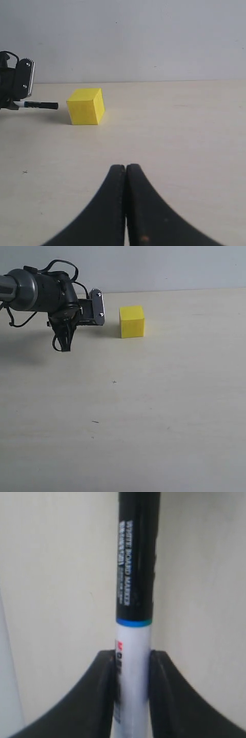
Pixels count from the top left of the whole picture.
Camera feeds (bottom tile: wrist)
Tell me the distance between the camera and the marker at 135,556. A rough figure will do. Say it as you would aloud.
ten centimetres
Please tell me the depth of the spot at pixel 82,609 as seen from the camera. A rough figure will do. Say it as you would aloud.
twenty-one centimetres
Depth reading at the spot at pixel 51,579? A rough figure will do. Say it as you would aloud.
twenty-two centimetres
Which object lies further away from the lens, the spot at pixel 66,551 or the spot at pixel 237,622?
the spot at pixel 66,551
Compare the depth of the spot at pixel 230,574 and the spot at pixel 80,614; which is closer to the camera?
the spot at pixel 230,574
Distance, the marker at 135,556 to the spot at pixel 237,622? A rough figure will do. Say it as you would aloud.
six centimetres
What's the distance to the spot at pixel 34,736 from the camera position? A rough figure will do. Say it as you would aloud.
six centimetres
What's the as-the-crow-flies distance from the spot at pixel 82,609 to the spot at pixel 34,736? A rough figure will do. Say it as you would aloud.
fifteen centimetres
